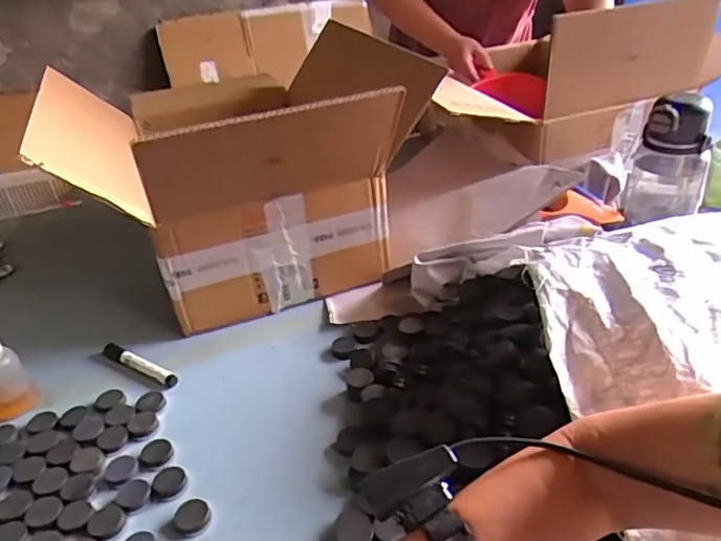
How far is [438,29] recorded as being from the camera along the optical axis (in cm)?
118.2

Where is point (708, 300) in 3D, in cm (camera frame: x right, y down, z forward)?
(33.5, 2.9, 56.0)

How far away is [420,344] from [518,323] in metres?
0.126

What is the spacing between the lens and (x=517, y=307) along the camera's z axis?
2.269ft

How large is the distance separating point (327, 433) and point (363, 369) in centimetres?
8.8

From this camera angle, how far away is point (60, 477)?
2.018 ft

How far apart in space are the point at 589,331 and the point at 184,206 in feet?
1.538

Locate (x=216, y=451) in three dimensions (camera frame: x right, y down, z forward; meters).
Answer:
(-0.158, 0.198, 0.639)

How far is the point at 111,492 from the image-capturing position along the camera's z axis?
0.598 m

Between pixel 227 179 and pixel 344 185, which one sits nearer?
pixel 227 179

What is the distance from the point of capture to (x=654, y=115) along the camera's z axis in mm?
763

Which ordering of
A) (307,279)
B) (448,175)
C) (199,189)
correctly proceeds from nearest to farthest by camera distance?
1. (199,189)
2. (307,279)
3. (448,175)

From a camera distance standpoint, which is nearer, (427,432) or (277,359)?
(427,432)

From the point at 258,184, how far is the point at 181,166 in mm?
112

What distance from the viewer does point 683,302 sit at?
0.559 metres

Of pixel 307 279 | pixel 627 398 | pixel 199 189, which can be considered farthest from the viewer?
pixel 307 279

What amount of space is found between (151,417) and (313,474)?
0.214 metres

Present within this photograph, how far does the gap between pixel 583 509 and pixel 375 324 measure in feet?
1.414

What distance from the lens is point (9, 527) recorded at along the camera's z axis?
57.0cm

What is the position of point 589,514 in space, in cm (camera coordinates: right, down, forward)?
(15.8, 16.8, 40.2)

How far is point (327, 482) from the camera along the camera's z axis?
0.599 metres

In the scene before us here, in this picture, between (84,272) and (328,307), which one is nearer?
(328,307)

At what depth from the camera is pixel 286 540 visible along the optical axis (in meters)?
0.553
